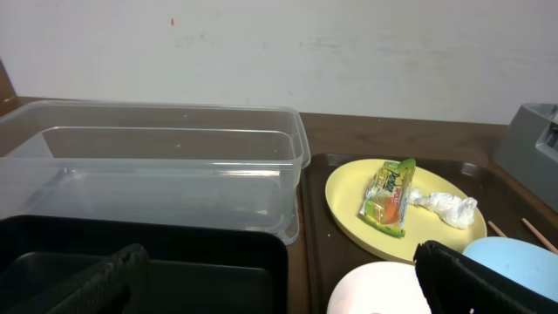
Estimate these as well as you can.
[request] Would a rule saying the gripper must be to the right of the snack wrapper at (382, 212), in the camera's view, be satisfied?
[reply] no
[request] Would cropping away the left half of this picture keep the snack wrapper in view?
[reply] yes
